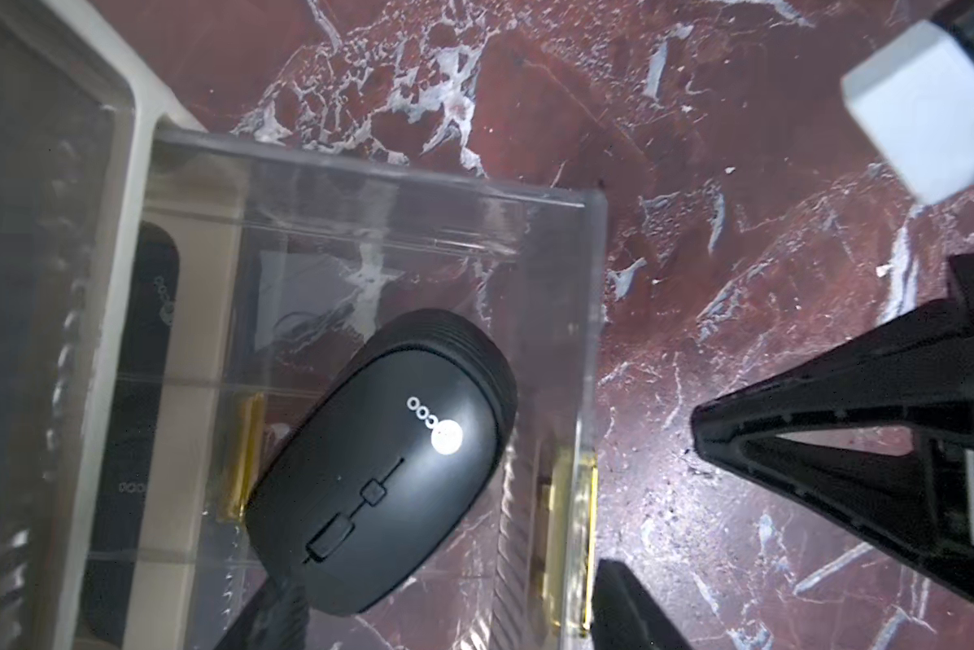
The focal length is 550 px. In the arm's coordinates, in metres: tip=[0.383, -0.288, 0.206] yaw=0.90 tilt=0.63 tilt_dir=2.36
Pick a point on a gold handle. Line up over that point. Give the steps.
Gold handle: at (558, 535)
Where the gripper would land: (428, 489)
Error right in the image ≈ 0.032 m
Error up in the image ≈ -0.005 m
Image right, in the arm's axes = (cos(yaw), sin(yaw)) = (cos(0.90), sin(0.90)) = (0.622, 0.783)
Image up, in the arm's axes = (-sin(yaw), cos(yaw)) = (-0.783, 0.622)
Move = error right × image right + error up × image up = 0.032 × (0.622, 0.783) + (-0.005) × (-0.783, 0.622) = (0.024, 0.022) m
Goal = tip + move = (0.383, -0.288) + (0.024, 0.022) = (0.407, -0.266) m
Length of the move = √(0.024² + 0.022²) = 0.033 m
Lined up before the move (within 0.02 m)? 0.033 ≥ 0.02, so no
